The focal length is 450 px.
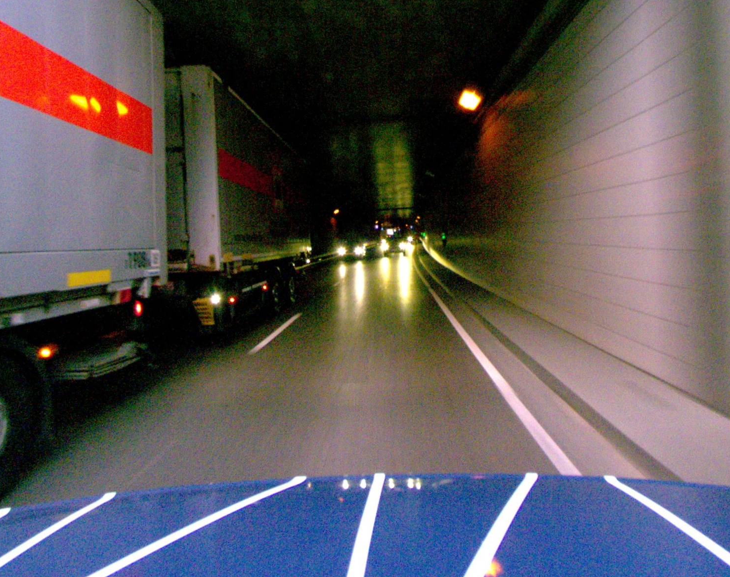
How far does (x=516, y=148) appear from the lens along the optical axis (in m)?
7.46

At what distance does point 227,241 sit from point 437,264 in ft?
51.2

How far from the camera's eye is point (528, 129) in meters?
6.75

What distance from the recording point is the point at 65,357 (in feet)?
14.4

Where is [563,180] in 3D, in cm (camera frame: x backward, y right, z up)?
(-565, 257, 140)

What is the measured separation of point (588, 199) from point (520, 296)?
3472mm

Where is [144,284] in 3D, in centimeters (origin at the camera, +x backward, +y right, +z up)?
(-434, -207, 5)

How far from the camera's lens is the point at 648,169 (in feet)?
12.4

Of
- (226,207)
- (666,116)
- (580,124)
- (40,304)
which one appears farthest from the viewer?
(226,207)

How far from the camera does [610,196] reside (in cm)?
449

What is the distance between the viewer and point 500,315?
798cm

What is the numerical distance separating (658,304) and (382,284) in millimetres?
12514

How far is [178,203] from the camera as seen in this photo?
6.04m

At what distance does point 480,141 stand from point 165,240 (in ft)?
24.3

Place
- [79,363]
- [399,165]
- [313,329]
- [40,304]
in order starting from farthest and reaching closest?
[399,165] > [313,329] > [79,363] > [40,304]

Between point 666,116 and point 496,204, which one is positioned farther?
point 496,204

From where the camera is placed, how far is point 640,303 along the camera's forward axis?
4163mm

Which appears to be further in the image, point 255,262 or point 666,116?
point 255,262

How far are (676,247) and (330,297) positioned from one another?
1019 cm

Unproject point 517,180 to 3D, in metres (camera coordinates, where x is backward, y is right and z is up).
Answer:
(-7.63, 2.67, 1.89)

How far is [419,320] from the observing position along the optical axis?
892cm

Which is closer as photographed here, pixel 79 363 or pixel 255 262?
pixel 79 363

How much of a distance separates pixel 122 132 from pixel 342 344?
4.50m
